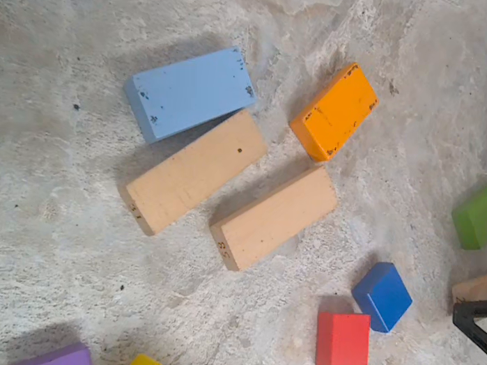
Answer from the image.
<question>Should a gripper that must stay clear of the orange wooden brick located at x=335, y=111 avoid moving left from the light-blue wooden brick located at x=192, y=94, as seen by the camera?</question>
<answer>No.</answer>
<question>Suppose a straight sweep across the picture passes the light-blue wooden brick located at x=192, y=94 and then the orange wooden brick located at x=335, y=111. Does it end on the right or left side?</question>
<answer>Right.</answer>
